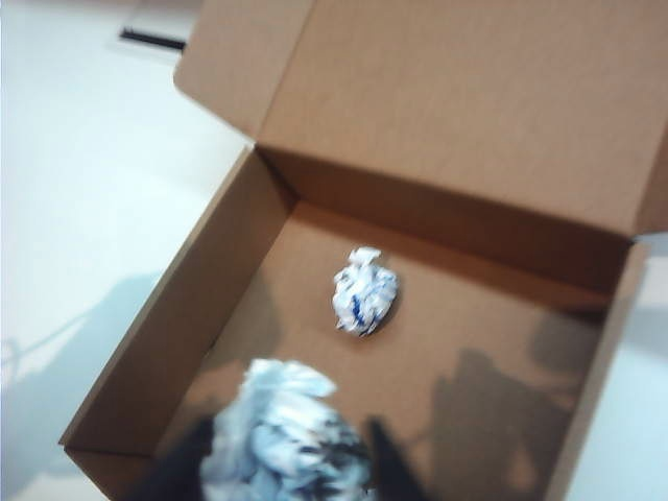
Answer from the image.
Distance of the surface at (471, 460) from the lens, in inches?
8.7 inches
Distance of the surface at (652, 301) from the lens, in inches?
8.6 inches
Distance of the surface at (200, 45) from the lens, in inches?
11.1 inches
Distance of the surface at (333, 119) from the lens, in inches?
10.2 inches
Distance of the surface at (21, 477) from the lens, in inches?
12.6 inches
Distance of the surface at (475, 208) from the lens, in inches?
8.6 inches
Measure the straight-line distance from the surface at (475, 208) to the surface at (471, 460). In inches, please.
4.6 inches
